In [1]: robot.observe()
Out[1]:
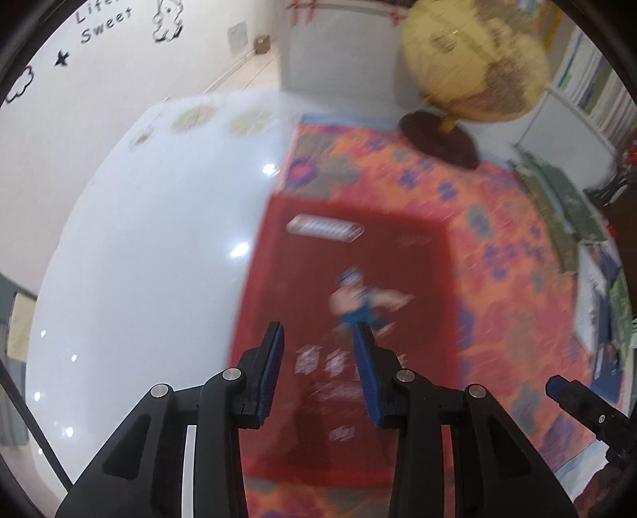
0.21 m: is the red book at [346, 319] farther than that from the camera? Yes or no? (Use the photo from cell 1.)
No.

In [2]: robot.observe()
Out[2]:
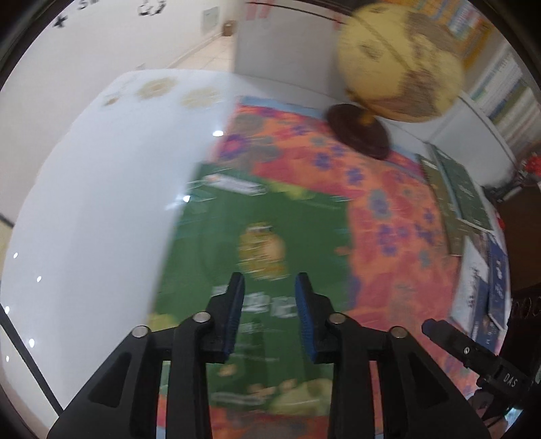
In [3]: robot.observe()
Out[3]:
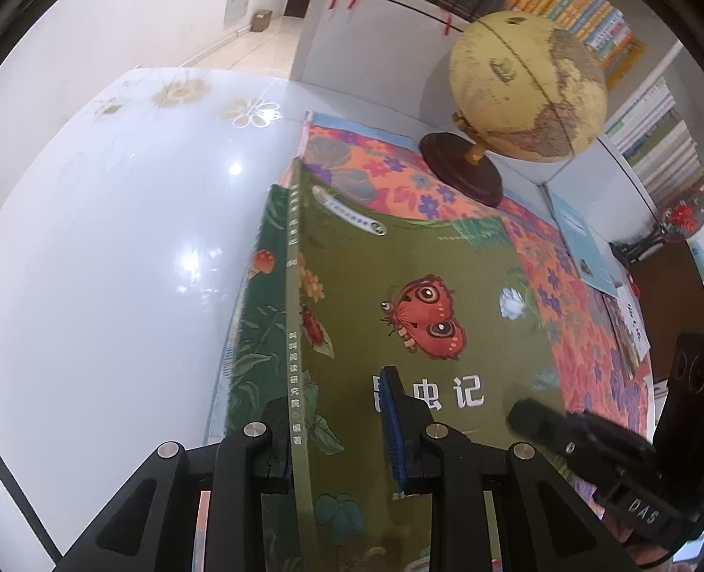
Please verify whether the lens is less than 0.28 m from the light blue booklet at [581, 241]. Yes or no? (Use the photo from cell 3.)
No.

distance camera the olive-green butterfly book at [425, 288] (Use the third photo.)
0.166 m.

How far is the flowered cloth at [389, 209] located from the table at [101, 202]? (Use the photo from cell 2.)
0.383 m.

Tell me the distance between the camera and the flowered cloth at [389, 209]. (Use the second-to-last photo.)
0.252 m.

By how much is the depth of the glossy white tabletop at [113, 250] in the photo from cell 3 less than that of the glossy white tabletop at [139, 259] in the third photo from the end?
0.037 m.

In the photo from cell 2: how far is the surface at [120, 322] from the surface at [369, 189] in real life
0.339 m.

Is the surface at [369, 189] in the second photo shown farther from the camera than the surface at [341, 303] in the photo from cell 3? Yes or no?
Yes.

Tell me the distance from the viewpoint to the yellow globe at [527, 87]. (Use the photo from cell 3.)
0.177 m.

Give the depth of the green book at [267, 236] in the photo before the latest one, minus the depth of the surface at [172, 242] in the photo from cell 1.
-0.033 m.

